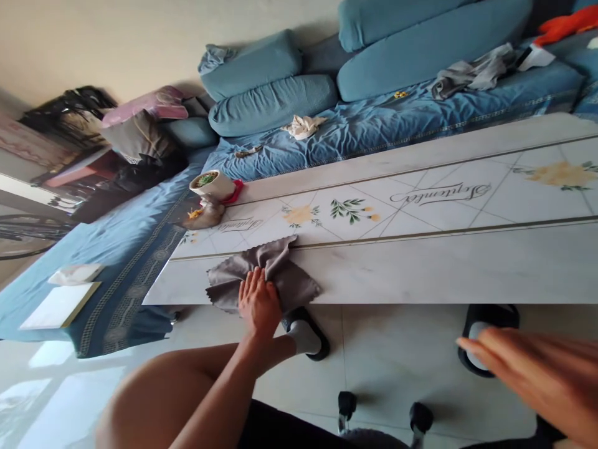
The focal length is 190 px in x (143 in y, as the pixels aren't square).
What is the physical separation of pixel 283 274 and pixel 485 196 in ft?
1.662

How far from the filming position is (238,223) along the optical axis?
0.685 m

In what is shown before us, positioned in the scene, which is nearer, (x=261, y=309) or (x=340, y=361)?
(x=261, y=309)

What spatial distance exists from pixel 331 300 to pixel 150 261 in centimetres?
94.5

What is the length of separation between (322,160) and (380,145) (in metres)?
0.287

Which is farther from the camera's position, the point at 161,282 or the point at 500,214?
the point at 161,282

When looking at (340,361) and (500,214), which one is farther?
(340,361)

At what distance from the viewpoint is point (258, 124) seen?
130.1 cm

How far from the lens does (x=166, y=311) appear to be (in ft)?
3.157

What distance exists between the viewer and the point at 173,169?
5.002 feet

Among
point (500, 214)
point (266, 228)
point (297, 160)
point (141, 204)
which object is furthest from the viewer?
point (141, 204)

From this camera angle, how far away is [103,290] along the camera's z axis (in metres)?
0.849

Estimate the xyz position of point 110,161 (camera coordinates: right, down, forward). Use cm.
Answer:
(-157.4, -70.2, 181.8)

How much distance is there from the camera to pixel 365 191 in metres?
0.533

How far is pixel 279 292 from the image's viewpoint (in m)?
0.428

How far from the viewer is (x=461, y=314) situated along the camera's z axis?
1.907 feet

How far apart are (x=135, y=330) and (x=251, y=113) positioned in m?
1.612

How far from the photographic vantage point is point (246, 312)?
0.416 metres

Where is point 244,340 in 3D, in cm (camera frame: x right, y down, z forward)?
(-10.1, 29.2, 38.5)

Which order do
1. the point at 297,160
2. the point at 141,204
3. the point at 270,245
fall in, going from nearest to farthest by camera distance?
the point at 270,245
the point at 297,160
the point at 141,204

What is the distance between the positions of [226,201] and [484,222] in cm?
77.0

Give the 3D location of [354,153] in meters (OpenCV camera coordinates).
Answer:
(0.270, -0.456, 0.908)

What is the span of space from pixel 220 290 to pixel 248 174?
0.871 meters
